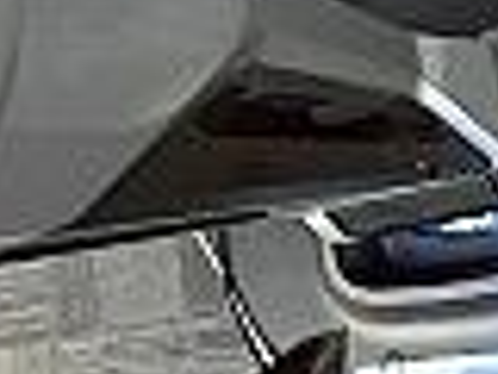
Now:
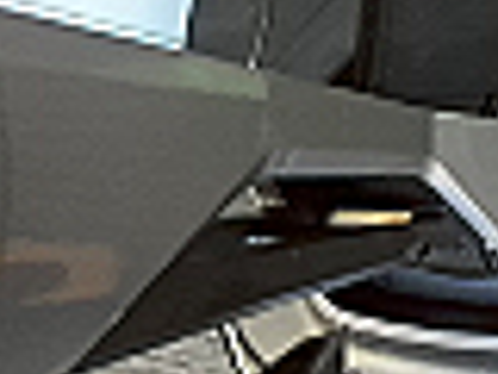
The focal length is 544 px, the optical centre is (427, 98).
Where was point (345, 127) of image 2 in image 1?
[327, 25]
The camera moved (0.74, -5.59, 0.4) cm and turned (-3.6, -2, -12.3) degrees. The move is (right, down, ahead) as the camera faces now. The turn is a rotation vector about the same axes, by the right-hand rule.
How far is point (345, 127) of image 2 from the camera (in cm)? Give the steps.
Same point in image 1: (327, 25)
Lens distortion: small
Without the rotation = (327, 25) rotated by (3.6, 2, 12.3) degrees = (367, -27)
Parallax in y = -27 - 127 = -154 px
Pixels from centre = -27 - 98 = -125 px
Depth = (focal length · move down - pixels from centre · move ahead) / parallax = (544 · (-5.59) - (-125) · 0.4) / (-154) = (-3040.96 - (-50)) / (-154) = -2990.96 / (-154) = 19.4 cm
